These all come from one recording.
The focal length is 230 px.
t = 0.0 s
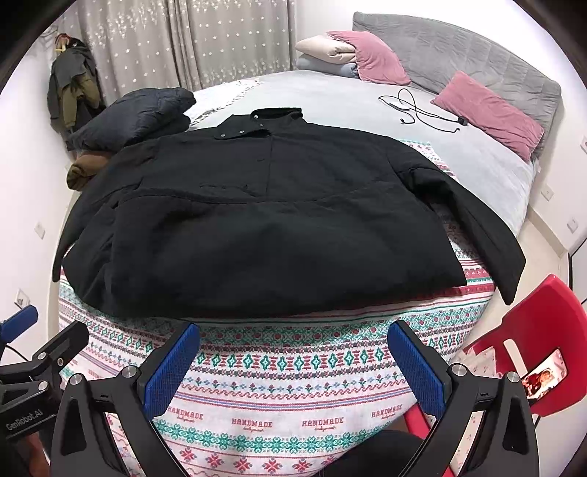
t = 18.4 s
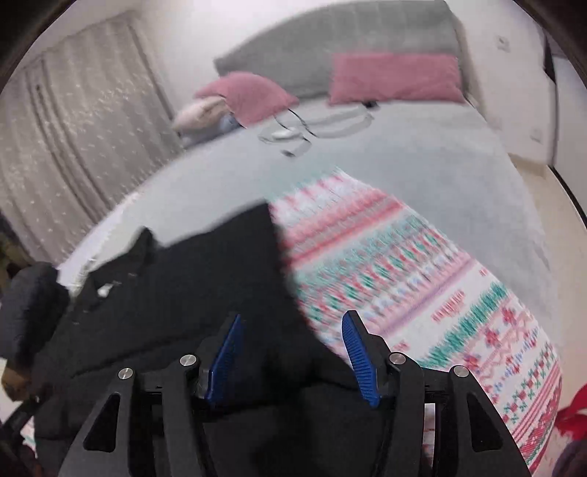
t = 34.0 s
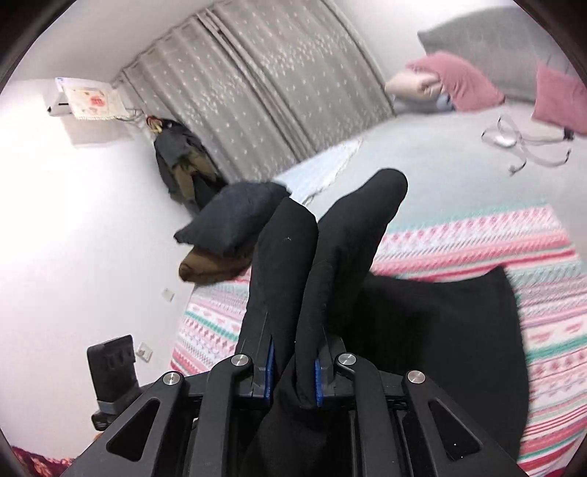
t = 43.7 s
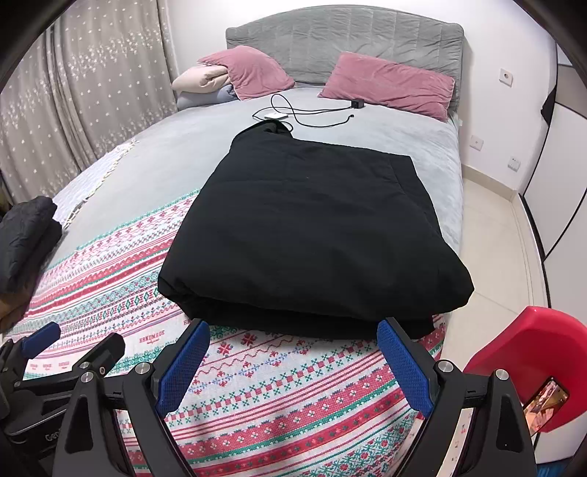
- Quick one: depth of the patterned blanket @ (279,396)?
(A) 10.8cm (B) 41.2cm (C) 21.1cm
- C
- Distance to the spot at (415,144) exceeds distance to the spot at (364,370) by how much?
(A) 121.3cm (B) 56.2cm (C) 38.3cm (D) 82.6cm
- C
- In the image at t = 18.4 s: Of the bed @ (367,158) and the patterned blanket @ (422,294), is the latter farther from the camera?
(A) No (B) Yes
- A
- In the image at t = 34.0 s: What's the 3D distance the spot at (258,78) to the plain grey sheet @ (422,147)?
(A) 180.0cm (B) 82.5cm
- A
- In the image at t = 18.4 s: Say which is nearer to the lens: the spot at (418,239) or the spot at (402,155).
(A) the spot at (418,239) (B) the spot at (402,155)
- A
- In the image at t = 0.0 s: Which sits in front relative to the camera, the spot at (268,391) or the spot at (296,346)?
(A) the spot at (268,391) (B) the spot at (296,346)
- A
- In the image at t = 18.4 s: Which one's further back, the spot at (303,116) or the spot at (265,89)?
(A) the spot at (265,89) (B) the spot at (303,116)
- A
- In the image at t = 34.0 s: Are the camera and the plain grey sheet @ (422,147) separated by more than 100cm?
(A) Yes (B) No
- B
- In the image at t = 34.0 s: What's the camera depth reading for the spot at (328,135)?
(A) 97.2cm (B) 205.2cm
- B
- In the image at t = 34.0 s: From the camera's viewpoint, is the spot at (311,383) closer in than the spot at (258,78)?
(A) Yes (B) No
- A
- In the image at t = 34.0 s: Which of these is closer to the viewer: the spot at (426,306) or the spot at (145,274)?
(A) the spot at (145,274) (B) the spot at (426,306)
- B
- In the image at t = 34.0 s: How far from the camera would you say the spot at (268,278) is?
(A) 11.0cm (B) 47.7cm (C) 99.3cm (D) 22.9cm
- A
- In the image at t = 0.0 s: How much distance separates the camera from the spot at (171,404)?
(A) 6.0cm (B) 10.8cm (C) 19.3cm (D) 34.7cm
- C
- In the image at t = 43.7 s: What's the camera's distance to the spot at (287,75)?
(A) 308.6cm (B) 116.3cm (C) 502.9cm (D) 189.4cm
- B
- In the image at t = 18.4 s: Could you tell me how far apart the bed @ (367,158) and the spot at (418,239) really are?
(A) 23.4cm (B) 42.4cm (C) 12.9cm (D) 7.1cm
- A
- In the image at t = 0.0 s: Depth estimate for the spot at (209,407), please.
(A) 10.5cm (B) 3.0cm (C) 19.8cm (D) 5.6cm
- C
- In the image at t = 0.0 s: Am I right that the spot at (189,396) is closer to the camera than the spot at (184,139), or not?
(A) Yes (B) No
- A
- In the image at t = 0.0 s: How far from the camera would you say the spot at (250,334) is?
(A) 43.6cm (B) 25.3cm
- B
